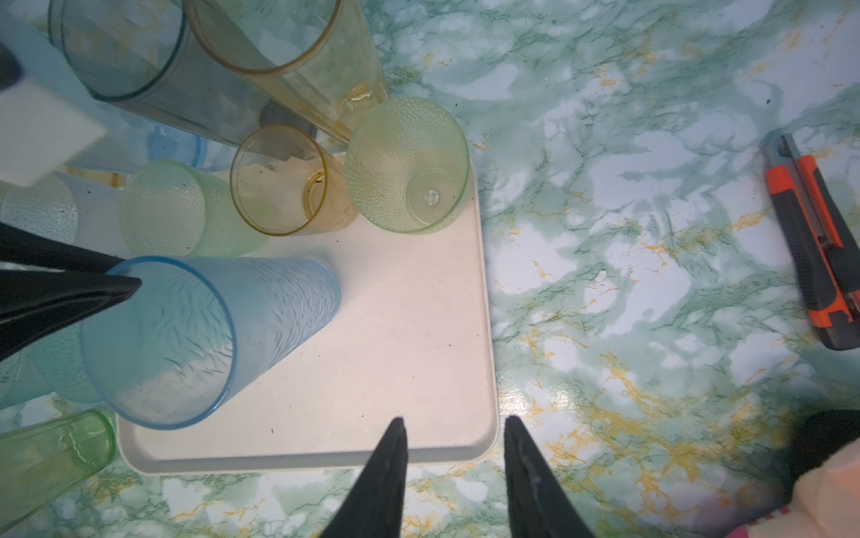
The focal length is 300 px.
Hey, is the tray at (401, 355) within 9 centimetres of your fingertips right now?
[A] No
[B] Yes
A
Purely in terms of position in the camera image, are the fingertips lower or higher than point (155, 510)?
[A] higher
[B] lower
A
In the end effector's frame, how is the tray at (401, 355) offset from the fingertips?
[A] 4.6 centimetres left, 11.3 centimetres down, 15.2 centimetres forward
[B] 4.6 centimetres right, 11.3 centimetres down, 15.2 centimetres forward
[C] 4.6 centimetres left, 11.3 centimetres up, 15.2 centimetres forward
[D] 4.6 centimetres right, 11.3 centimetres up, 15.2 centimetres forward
A
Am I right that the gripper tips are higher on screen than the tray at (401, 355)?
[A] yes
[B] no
B
